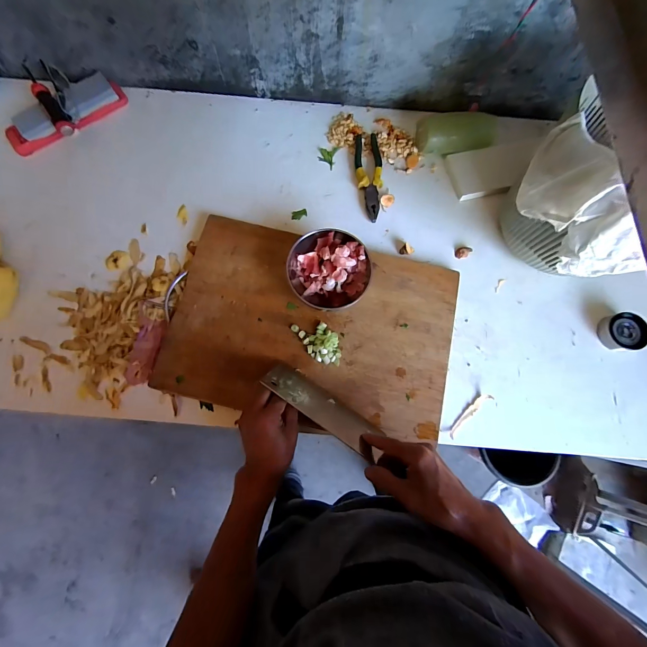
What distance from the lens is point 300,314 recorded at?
557 mm

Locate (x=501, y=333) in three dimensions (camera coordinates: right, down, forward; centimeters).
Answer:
(33.0, 1.9, 57.7)

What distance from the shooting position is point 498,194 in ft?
2.019

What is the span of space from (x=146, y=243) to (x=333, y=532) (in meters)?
0.583

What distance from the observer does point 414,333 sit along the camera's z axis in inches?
21.67

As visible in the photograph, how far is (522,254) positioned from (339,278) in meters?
0.350

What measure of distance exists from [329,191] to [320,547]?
0.597 meters

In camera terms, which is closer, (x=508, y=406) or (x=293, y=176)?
(x=508, y=406)

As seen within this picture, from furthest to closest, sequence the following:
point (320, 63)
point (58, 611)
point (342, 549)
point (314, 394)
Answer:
point (58, 611) → point (320, 63) → point (314, 394) → point (342, 549)

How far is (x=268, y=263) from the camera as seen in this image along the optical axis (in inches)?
22.60

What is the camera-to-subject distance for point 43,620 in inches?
45.47

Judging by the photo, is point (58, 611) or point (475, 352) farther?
point (58, 611)

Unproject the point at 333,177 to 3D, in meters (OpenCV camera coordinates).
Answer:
(0.020, -0.302, 0.644)

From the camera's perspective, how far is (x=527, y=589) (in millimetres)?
314

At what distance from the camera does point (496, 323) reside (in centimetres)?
58.1

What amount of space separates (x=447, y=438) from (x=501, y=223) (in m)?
0.422

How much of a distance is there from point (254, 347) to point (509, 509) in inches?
51.90

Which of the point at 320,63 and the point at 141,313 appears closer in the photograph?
the point at 141,313

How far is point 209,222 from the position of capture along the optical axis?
588 millimetres

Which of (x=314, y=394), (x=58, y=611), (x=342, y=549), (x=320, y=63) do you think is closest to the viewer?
(x=342, y=549)

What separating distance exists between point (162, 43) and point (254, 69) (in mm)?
174

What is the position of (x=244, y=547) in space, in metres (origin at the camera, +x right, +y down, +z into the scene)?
(-0.097, 0.275, 0.383)

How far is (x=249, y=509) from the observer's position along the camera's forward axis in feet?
1.316
